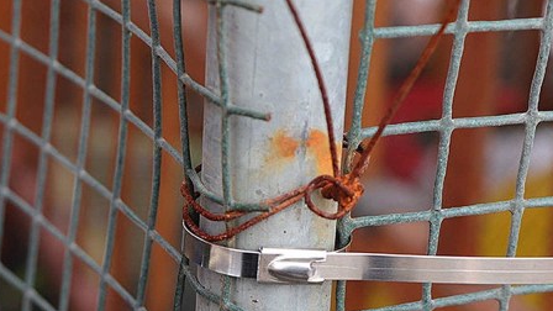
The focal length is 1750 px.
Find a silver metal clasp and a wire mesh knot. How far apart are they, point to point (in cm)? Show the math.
Silver metal clasp: pixel (290, 265), depth ≈ 32.3 cm
Wire mesh knot: pixel (336, 193), depth ≈ 31.8 cm
Offset across the image ≈ 1.6 cm
Depth offset = 32.3 - 31.8 = 0.5 cm
Total distance = √(offset across the image² + depth offset²) = √(1.6² + 0.5²) = 1.7 cm
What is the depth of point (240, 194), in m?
0.320
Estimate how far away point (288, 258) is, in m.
0.323
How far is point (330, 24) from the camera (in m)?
0.312
